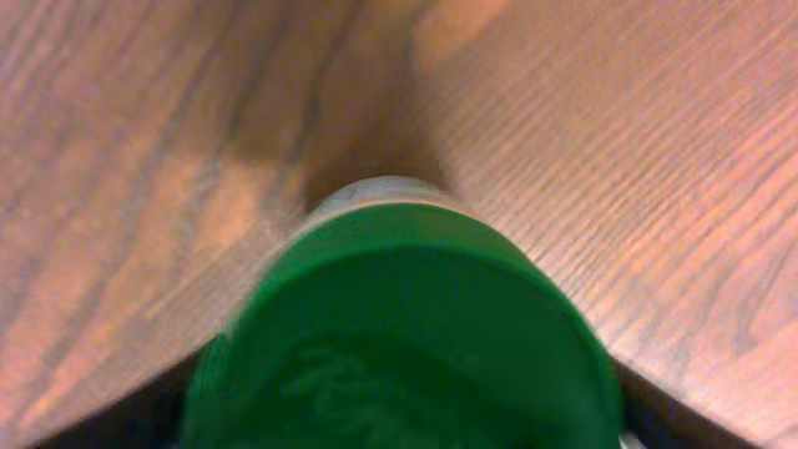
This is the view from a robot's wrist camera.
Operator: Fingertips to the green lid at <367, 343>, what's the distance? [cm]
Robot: 3.2 centimetres
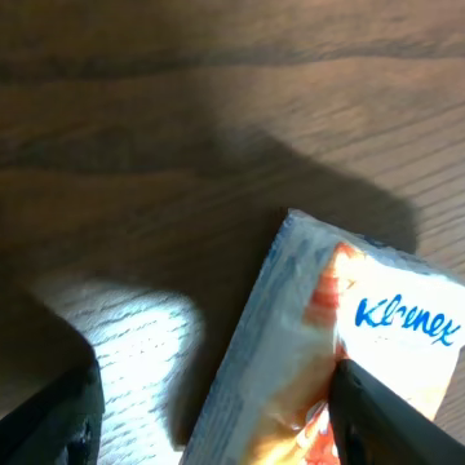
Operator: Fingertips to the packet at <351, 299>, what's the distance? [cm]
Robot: 3.7 centimetres
